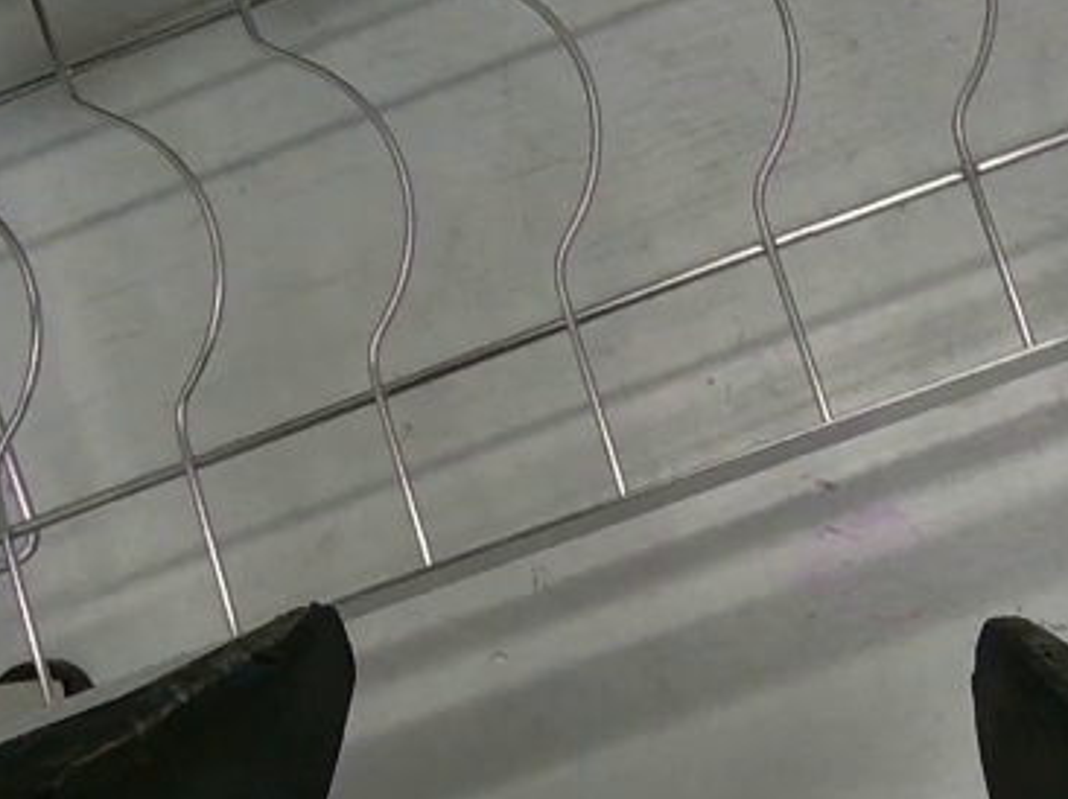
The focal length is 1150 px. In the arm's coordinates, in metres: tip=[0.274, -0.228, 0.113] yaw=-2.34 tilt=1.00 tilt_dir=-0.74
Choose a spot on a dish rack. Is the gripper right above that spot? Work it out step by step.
Dish rack: at (351, 211)
Spot straight below the gripper: (695, 640)
Offset right in the image ≈ -0.079 m
Offset up in the image ≈ 0.097 m
Image right, in the arm's axes = (cos(yaw), sin(yaw)) = (cos(-2.34), sin(-2.34)) = (-0.696, -0.718)
Image up, in the arm's axes = (-sin(yaw), cos(yaw)) = (0.718, -0.696)
Move = offset right · image right + offset up · image up = -0.079 · (-0.696, -0.718) + 0.097 · (0.718, -0.696) = (0.125, -0.011) m
Goal = tip + move = (0.274, -0.228) + (0.125, -0.011) = (0.399, -0.239) m
Distance to move = √(0.125² + (-0.011)²) = 0.125 m
Lined up (within 0.02 m)? 0.125 ≥ 0.02, so no
